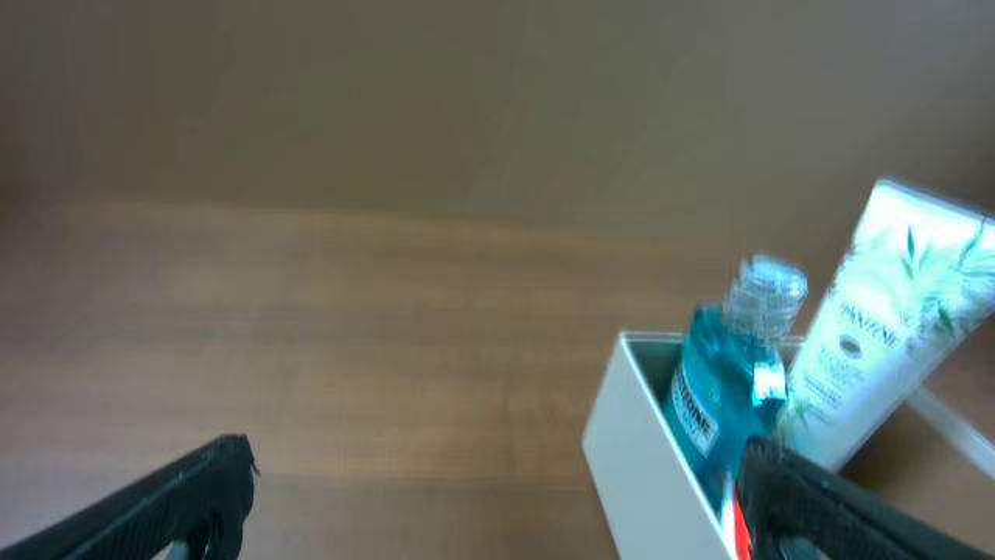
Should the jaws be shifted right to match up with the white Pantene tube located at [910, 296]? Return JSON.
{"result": true}

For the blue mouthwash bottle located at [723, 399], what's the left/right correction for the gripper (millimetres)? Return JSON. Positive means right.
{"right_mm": 116}

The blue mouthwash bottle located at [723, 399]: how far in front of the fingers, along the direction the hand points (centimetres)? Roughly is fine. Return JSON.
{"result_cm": 13}

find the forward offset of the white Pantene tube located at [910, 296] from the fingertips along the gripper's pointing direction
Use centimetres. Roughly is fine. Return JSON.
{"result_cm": 16}

